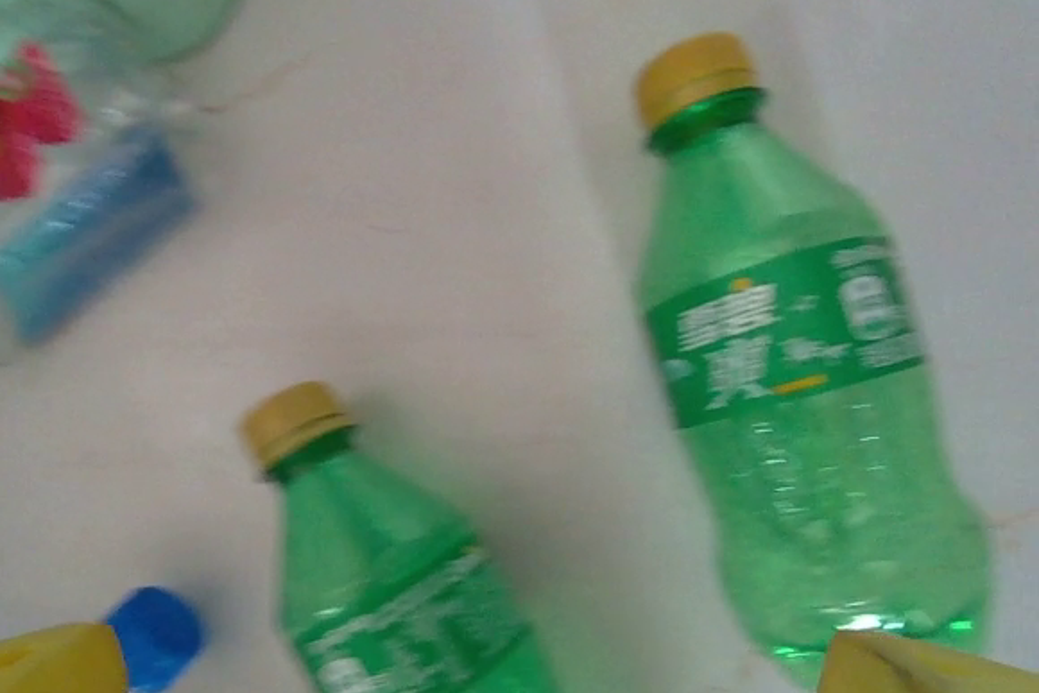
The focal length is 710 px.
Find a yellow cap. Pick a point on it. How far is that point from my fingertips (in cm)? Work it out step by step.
Where the fingertips would meet: pixel (472, 661), depth ≈ 9.4 cm
Yellow cap: pixel (706, 65), depth ≈ 17.2 cm
Ahead = object depth − fingertip depth = 17.2 − 9.4 = 7.8 cm
Right of the fingertips ≈ 5.9 cm
Down from the fingertips ≈ -11.9 cm
Distance = √(ahead² + right² + down²) = √(7.8² + 5.9² + (-11.9)²) = 15.4 cm
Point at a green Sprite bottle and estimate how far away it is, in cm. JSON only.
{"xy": [423, 661], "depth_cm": 17.2}
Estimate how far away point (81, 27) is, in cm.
20.7
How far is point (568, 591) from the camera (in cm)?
22.1
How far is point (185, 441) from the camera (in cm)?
24.9
